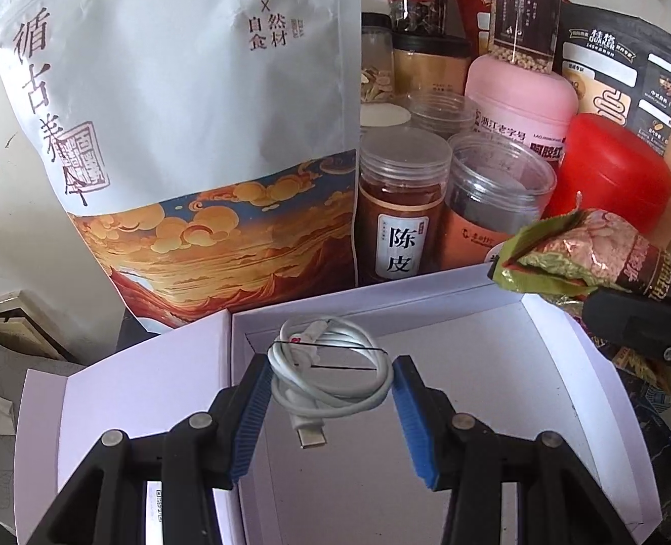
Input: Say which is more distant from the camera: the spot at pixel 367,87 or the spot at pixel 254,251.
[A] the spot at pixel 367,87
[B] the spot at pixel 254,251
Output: [A] the spot at pixel 367,87
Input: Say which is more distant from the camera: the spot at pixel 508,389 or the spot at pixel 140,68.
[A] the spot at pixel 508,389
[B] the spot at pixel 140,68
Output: [A] the spot at pixel 508,389
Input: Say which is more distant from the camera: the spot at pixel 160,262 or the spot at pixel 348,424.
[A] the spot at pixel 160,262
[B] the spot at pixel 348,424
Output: [B] the spot at pixel 348,424
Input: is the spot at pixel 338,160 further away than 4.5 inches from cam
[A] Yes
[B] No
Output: [A] Yes
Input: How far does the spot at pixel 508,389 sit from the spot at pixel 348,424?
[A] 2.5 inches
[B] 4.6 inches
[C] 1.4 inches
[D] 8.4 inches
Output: [B] 4.6 inches
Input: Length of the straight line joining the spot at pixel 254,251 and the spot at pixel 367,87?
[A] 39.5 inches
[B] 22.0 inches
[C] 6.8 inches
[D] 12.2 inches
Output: [C] 6.8 inches
